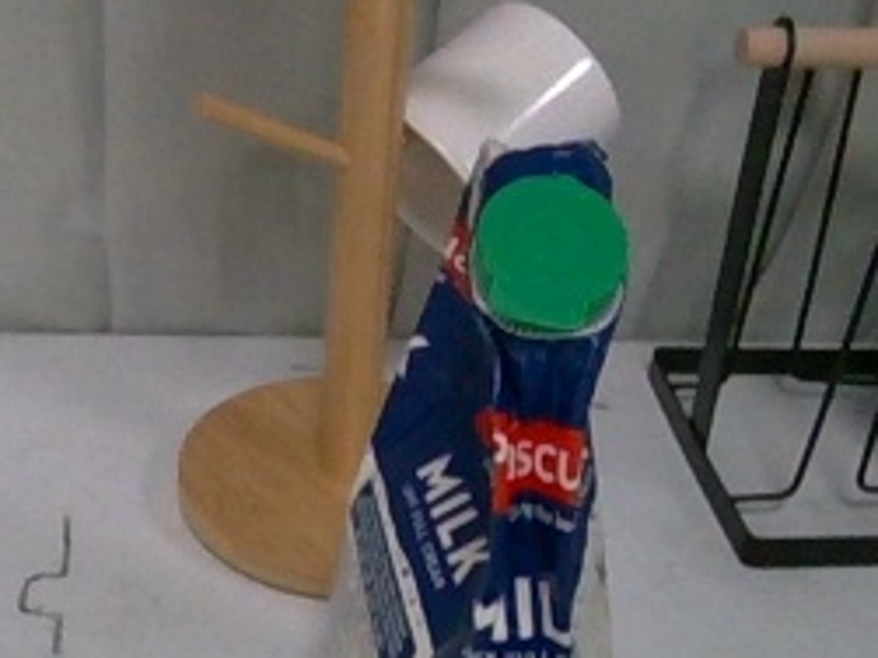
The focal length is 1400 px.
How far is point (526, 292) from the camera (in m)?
0.25
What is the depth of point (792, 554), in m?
0.51
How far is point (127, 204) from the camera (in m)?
0.57
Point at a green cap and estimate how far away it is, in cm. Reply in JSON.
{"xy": [550, 260], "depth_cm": 25.4}
